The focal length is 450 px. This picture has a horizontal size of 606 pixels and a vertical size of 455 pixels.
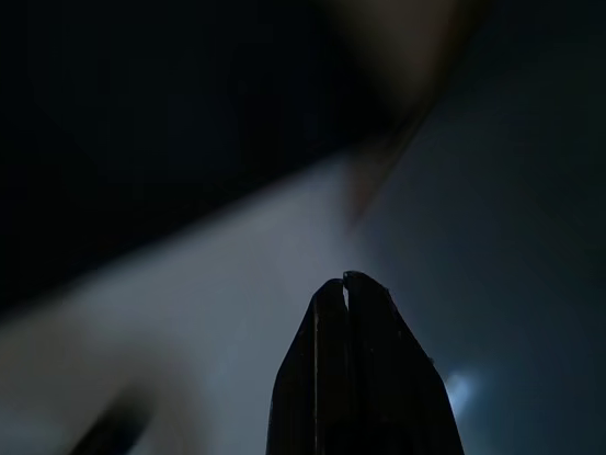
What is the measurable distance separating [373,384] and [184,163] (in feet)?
2.687

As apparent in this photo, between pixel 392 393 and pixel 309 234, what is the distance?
2.401 ft

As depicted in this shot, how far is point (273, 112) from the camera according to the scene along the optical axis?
0.832m

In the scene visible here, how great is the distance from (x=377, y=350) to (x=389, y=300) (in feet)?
0.067

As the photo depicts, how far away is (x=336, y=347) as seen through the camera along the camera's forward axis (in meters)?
0.084

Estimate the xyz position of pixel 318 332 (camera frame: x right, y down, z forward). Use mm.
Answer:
(3, 20, 87)

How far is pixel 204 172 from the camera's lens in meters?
0.839

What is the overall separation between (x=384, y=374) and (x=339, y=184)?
0.744m

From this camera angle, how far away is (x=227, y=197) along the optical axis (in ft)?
2.733

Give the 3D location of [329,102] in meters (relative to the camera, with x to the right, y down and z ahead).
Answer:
(0.051, -0.237, 0.827)

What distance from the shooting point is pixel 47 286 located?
0.809 meters

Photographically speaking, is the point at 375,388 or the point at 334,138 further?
the point at 334,138

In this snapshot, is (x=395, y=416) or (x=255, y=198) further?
(x=255, y=198)

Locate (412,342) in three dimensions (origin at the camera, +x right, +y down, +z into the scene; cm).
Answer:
(2.1, 2.2, 8.6)

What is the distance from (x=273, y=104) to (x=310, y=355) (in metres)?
0.795

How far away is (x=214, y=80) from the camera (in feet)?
2.786

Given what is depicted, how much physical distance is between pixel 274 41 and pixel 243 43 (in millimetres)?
60

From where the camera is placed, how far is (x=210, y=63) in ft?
2.792

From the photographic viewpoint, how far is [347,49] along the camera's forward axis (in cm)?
84.0

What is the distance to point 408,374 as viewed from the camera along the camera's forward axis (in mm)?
77

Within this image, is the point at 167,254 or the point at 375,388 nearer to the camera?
the point at 375,388
